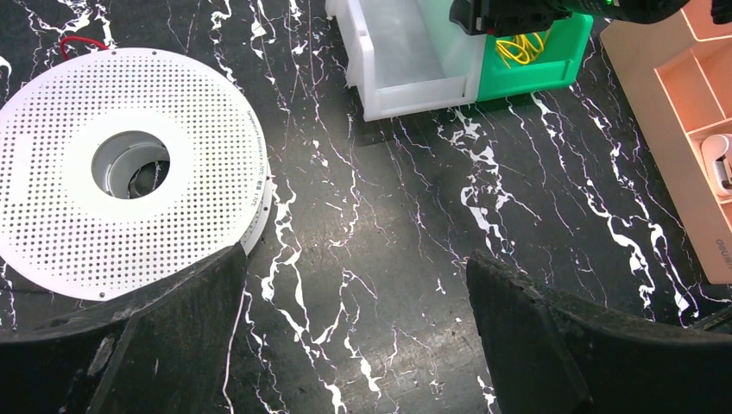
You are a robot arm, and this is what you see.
**Would the gripper still be short of the white perforated spool after advancing 5 inches in the direction it points? (Y/N)**
N

**Please say if the white perforated spool is on the left or right of the tool. Tell me briefly.**
Left, as far as I can tell.

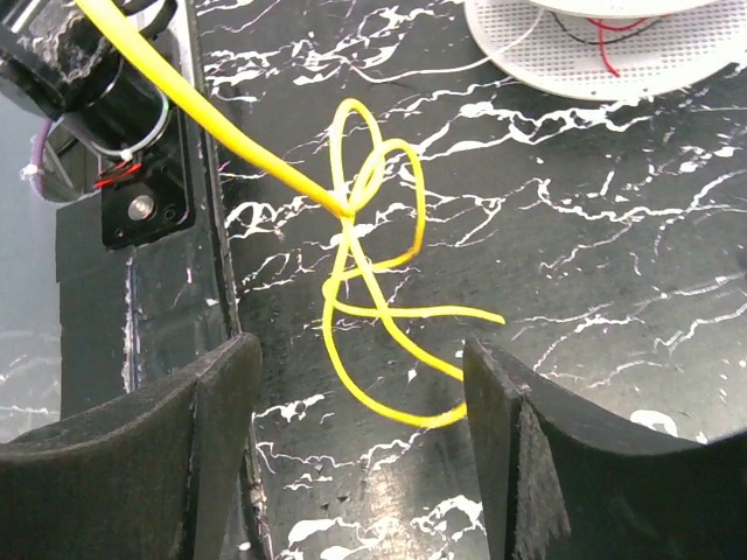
**Would the gripper still be short of the white perforated spool at (702, 37) after advancing 22 inches in the direction it points? (Y/N)**
N

**Please say if the white perforated spool at (702, 37) is on the left or right of the tool. Tell me briefly.**
Right, as far as I can tell.

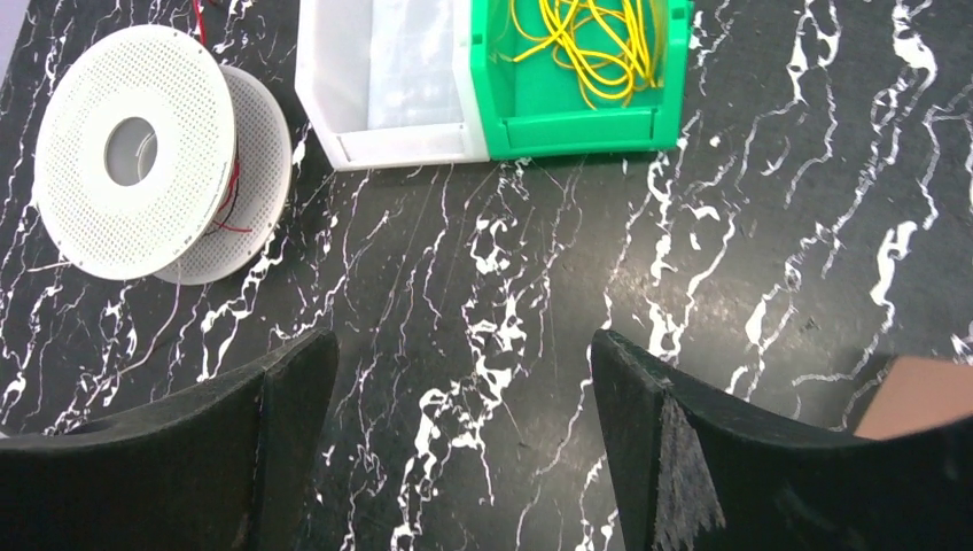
**Would the gripper still be short of the white perforated spool at (224, 247) after advancing 17 inches in the direction it points? (Y/N)**
N

**Please say if the white bin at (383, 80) is on the left or right of the tool. Tell me briefly.**
Left, as far as I can tell.

